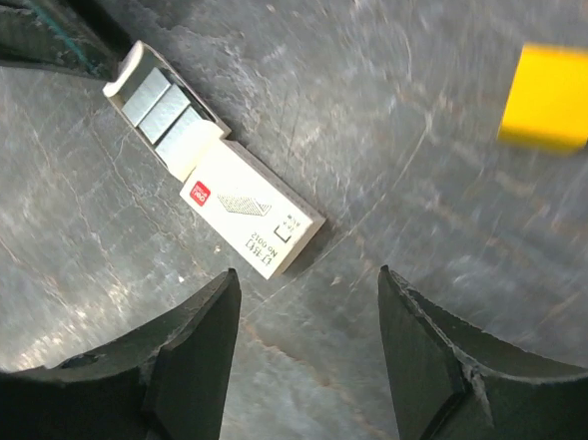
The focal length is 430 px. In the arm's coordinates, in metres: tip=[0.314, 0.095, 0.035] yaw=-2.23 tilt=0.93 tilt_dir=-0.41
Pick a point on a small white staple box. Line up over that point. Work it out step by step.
Small white staple box: pixel (254, 210)
Spot straight below the gripper: (332, 271)
Offset right in the image ≈ -0.027 m
Offset up in the image ≈ 0.026 m
Image right, in the arm's axes = (cos(yaw), sin(yaw)) = (cos(-2.23), sin(-2.23)) = (-0.612, -0.790)
Image up, in the arm's axes = (-sin(yaw), cos(yaw)) = (0.790, -0.612)
Move = offset right * image right + offset up * image up = -0.027 * (-0.612, -0.790) + 0.026 * (0.790, -0.612) = (0.037, 0.005) m
New position = tip + move = (0.314, 0.095) + (0.037, 0.005) = (0.351, 0.100) m
Distance to move = sqrt(0.037^2 + 0.005^2) = 0.037 m
Lined up to begin with (within 0.02 m)? 0.037 >= 0.02, so no
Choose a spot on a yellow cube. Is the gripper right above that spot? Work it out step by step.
Yellow cube: pixel (562, 74)
Spot straight below the gripper: (332, 271)
Offset right in the image ≈ 0.079 m
Offset up in the image ≈ 0.064 m
Image right, in the arm's axes = (cos(yaw), sin(yaw)) = (cos(-2.23), sin(-2.23)) = (-0.612, -0.790)
Image up, in the arm's axes = (-sin(yaw), cos(yaw)) = (0.790, -0.612)
Move = offset right * image right + offset up * image up = 0.079 * (-0.612, -0.790) + 0.064 * (0.790, -0.612) = (0.002, -0.102) m
New position = tip + move = (0.314, 0.095) + (0.002, -0.102) = (0.316, -0.007) m
Distance to move = sqrt(0.002^2 + (-0.102)^2) = 0.102 m
Lined up (within 0.02 m)? 0.102 >= 0.02, so no
